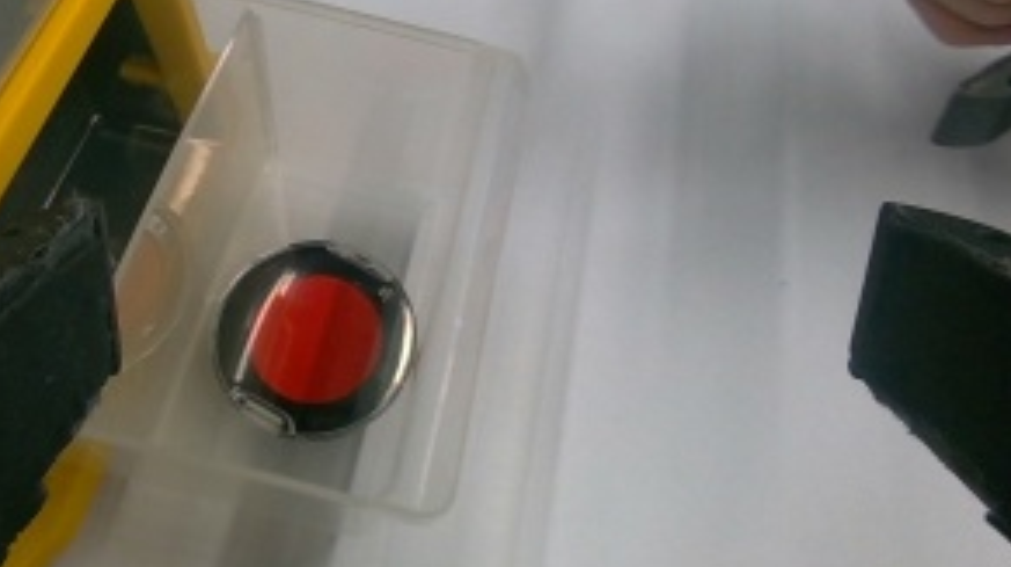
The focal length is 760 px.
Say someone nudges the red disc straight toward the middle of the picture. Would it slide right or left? right
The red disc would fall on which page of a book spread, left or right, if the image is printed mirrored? right
